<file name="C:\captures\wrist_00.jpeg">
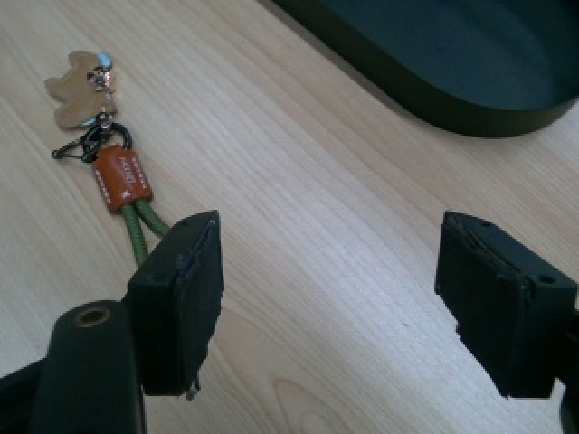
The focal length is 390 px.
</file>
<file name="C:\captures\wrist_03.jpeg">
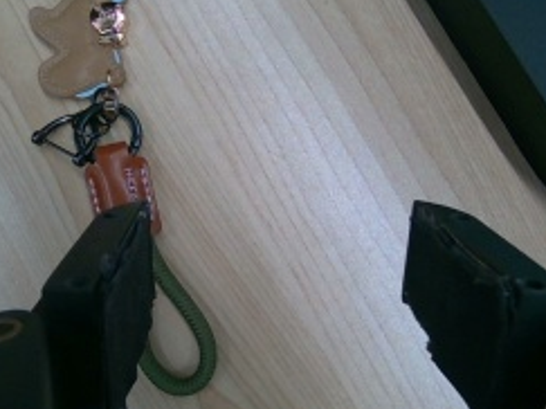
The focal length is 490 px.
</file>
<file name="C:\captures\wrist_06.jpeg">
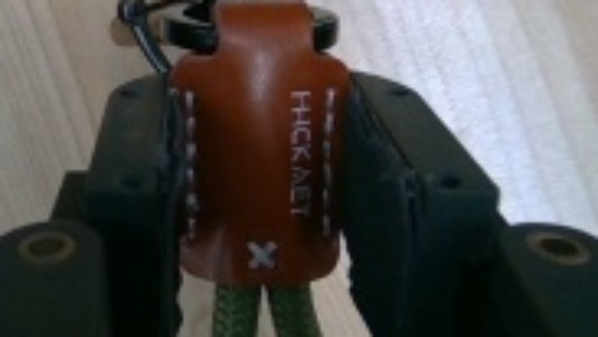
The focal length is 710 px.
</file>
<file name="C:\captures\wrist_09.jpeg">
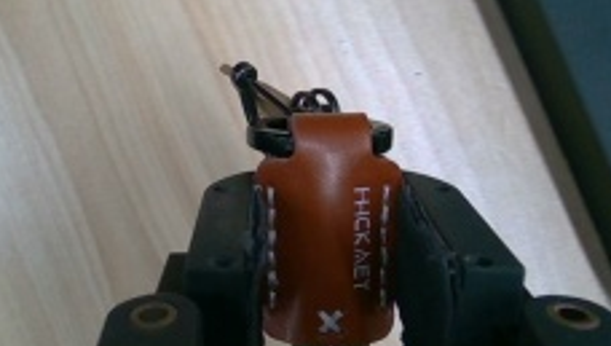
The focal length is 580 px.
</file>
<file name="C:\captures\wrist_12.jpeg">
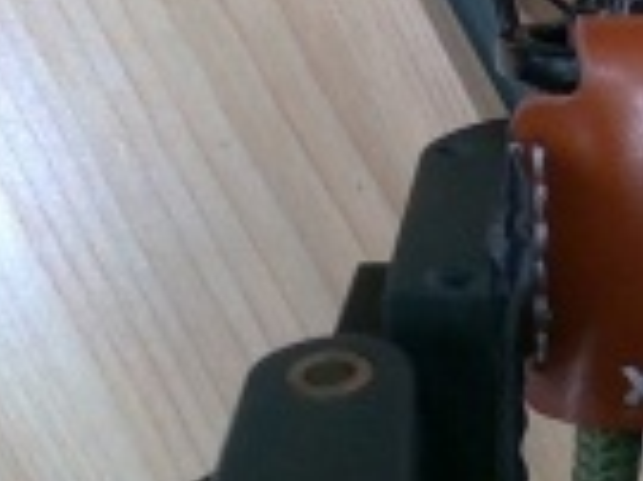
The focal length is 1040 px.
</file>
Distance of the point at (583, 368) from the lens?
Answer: 8.6 cm
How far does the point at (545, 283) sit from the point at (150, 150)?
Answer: 16.6 cm
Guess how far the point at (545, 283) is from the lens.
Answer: 8.7 cm
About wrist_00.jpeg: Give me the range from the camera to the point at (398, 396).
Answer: 18.9 cm
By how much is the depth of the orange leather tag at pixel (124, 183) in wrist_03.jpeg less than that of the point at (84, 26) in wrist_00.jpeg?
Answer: 7.7 cm
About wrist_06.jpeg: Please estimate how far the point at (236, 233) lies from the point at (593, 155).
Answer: 13.3 cm
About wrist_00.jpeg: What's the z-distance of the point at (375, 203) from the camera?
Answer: 22.2 cm
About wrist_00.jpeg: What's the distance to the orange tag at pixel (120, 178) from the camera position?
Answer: 21.6 cm
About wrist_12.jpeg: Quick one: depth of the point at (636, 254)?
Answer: 8.2 cm
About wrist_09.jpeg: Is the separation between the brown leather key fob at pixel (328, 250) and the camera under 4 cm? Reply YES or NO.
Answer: NO
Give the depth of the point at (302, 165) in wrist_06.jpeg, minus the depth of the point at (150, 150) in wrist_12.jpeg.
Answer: -15.5 cm
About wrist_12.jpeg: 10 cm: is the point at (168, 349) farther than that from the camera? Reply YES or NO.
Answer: YES
